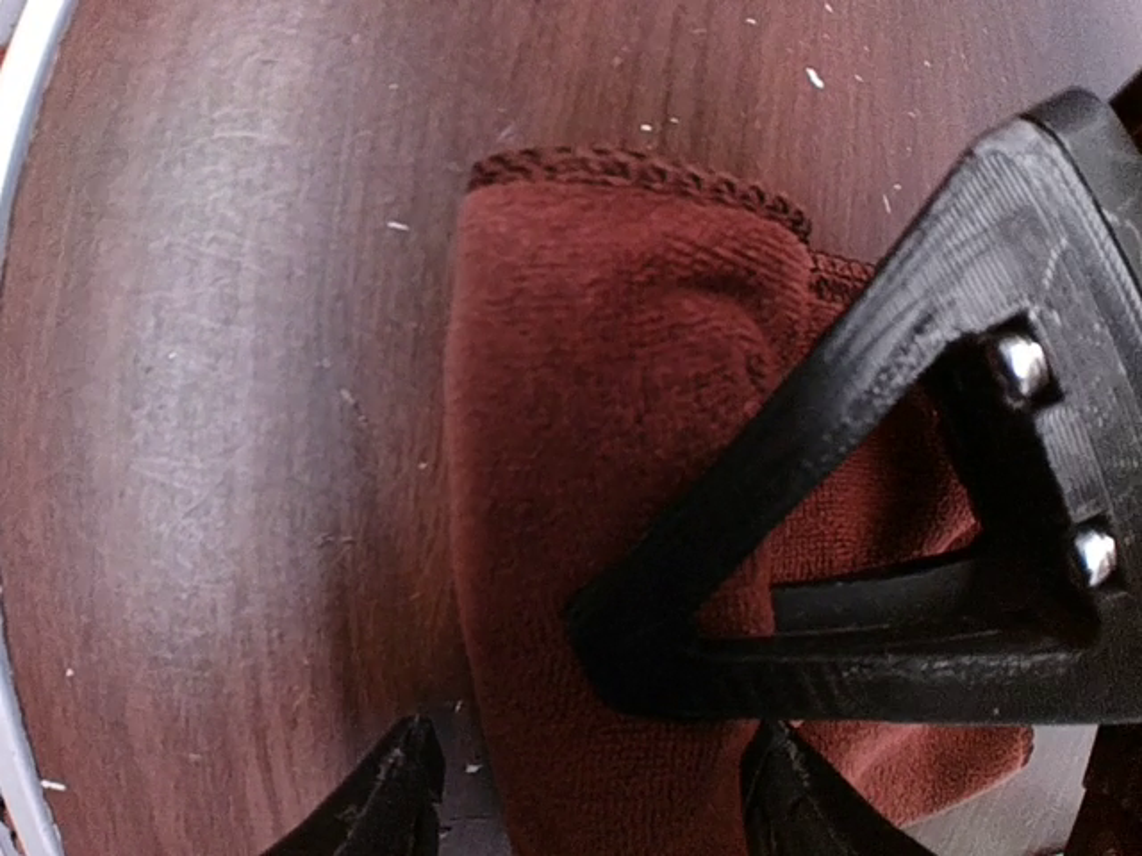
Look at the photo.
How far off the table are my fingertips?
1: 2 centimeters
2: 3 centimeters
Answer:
1
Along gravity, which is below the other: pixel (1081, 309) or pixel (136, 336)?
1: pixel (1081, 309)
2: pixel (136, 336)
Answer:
2
